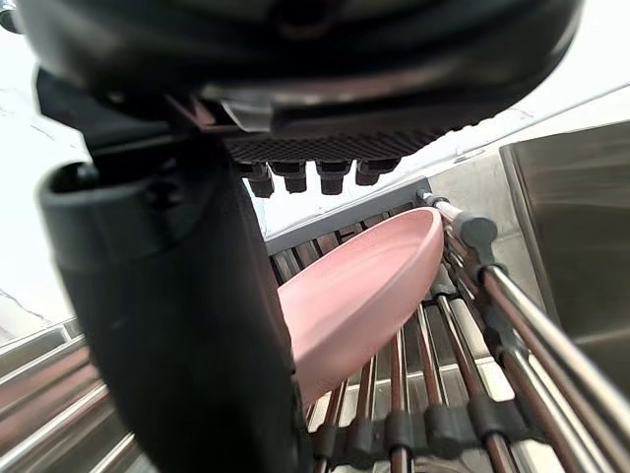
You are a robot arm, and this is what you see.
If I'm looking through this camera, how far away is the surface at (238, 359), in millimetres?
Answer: It's 60 mm away.
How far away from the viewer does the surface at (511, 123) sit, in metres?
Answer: Maybe 0.379 m.
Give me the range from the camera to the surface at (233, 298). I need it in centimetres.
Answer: Looks like 5.9 cm.
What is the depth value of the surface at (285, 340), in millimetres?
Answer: Somewhere near 78 mm.
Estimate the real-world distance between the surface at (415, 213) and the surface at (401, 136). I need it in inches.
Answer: Straight line: 5.2 in.
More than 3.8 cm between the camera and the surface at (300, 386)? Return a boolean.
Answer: true
